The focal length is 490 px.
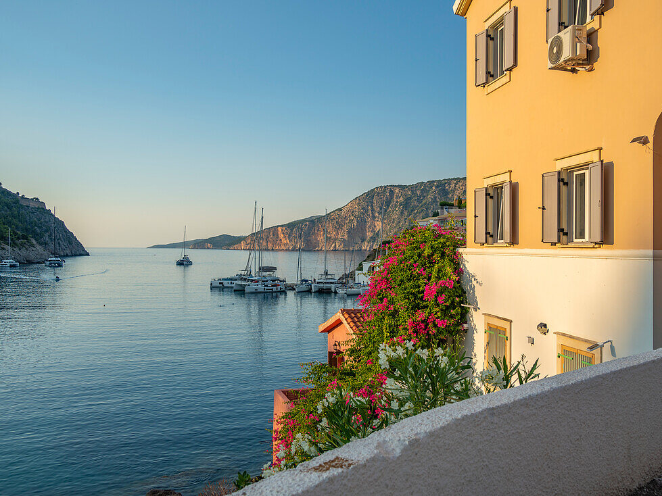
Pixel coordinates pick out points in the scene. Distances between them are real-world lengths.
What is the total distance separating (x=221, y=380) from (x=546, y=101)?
104ft

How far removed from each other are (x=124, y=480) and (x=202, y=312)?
5208 cm

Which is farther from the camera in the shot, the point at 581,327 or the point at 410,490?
the point at 581,327

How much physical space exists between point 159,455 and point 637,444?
2367 centimetres

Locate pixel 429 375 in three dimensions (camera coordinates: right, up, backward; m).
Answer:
(0.83, -1.08, -4.15)

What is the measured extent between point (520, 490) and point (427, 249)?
9.00 m

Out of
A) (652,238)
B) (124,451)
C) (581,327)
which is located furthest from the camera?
(124,451)

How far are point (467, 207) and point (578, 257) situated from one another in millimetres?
3952

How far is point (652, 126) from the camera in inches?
239

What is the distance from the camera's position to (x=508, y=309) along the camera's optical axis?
29.7 ft

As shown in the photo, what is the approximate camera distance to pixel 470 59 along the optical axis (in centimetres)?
1107

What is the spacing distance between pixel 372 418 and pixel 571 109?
5.98 metres

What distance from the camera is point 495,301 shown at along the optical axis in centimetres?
951

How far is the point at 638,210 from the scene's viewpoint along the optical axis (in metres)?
6.30

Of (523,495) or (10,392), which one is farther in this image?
(10,392)

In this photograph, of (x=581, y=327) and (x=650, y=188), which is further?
(x=581, y=327)

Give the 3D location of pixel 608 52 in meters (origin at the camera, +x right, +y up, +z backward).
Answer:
(3.78, 2.67, -6.74)

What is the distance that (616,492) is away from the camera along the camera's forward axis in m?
3.07

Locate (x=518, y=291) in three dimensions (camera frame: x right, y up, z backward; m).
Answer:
(3.35, -0.78, -8.76)

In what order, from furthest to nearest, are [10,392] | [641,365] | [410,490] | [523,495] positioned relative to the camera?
1. [10,392]
2. [641,365]
3. [523,495]
4. [410,490]

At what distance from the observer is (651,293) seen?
602cm

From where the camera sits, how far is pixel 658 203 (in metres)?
6.11

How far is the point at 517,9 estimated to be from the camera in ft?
30.1
